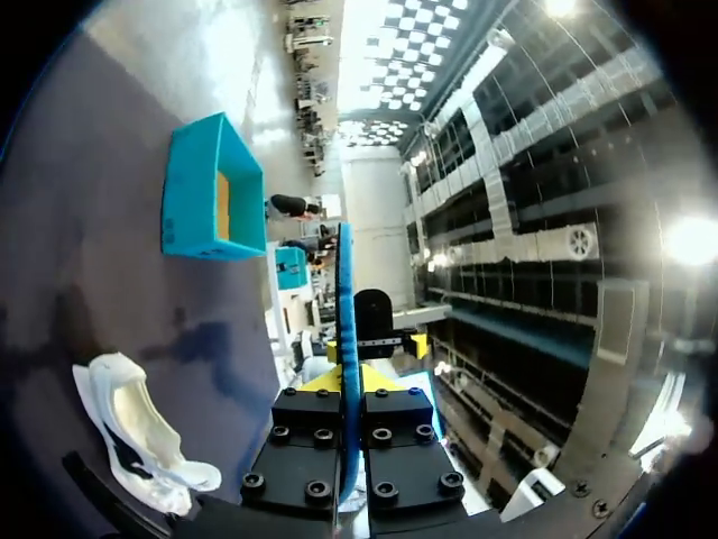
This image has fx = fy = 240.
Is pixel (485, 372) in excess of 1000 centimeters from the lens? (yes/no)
no

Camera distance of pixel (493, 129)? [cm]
380.8 centimeters

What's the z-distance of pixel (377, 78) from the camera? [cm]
478.7 centimeters

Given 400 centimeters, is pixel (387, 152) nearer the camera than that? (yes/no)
no

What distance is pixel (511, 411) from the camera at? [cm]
383.2 centimeters

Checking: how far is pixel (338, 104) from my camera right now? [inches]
228.8 inches

